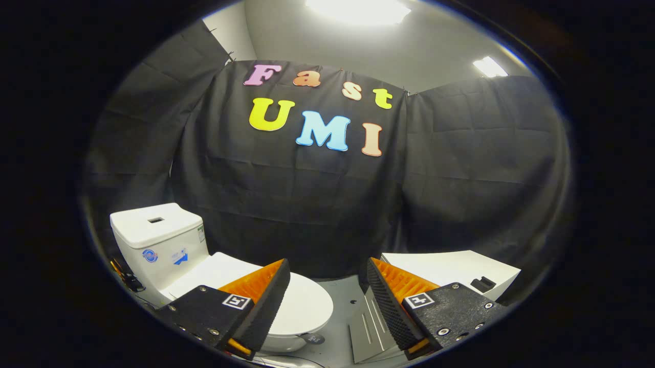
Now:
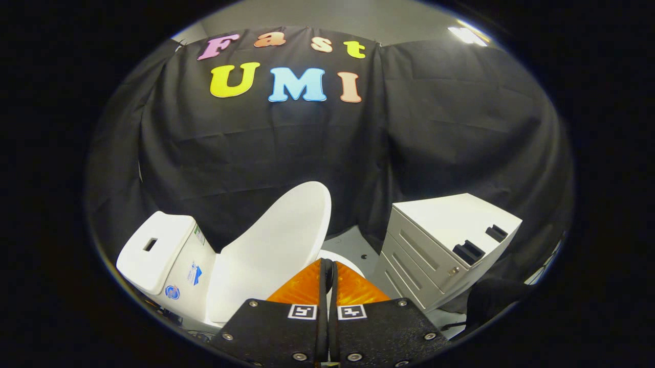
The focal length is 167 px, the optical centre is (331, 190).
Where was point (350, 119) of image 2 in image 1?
[368, 172]
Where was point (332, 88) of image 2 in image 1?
[355, 139]
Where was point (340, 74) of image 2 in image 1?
[364, 125]
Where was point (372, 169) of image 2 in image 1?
[382, 224]
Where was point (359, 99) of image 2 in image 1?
[379, 153]
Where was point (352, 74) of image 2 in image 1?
[376, 126]
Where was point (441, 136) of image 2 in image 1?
[453, 193]
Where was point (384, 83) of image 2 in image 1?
[407, 139]
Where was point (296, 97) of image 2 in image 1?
[320, 143]
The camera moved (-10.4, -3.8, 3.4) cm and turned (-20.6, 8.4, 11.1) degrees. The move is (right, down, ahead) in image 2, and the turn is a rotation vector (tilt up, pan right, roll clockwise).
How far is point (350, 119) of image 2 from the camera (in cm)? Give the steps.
Same point in image 1: (368, 172)
Lens distortion: too large to triangulate
Depth ≈ 107.7 cm
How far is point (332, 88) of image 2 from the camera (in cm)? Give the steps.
Same point in image 1: (355, 139)
Lens distortion: too large to triangulate
Depth ≈ 95.2 cm
